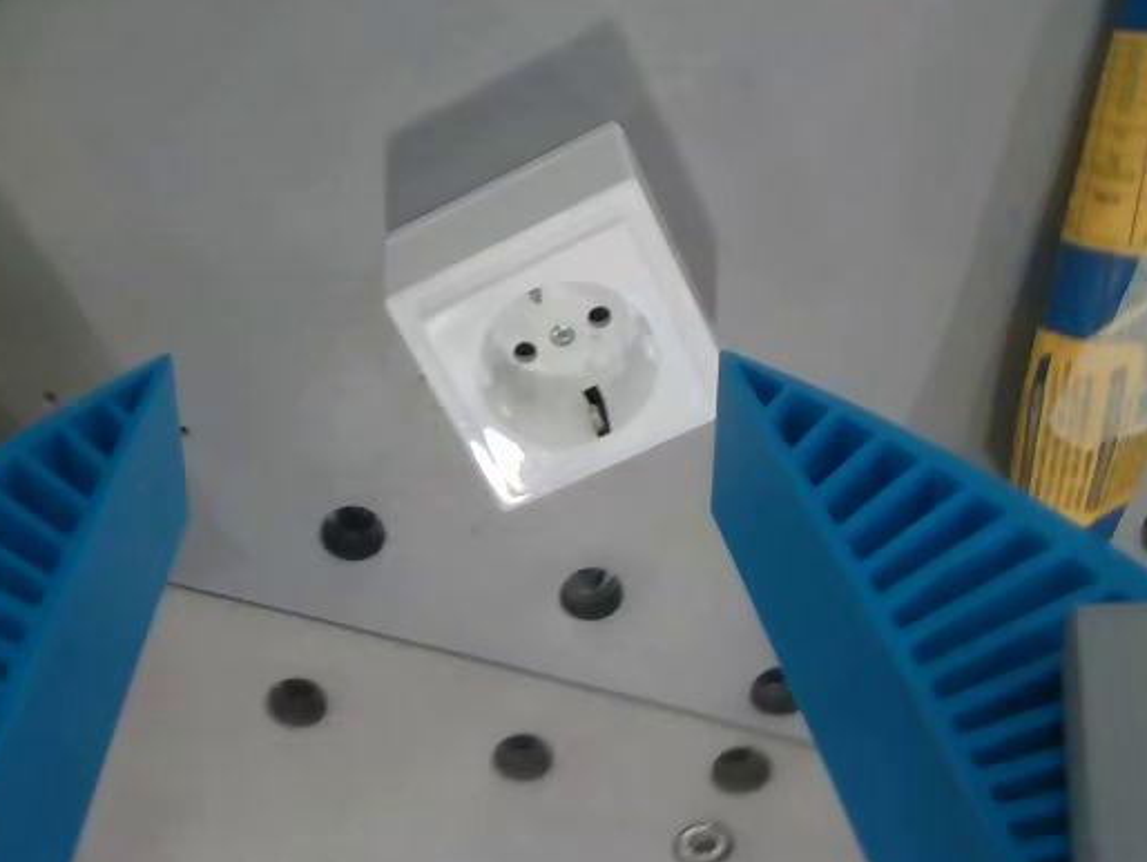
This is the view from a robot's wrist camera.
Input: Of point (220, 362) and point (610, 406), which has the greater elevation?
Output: Point (610, 406)
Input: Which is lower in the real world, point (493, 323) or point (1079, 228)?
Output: Point (1079, 228)
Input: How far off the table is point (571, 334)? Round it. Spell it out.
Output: Three centimetres
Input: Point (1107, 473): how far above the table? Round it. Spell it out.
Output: Three centimetres
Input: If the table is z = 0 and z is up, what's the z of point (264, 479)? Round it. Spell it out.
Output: Zero centimetres
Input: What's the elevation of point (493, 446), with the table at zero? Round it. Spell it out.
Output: Five centimetres
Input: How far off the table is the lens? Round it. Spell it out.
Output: Thirty-two centimetres
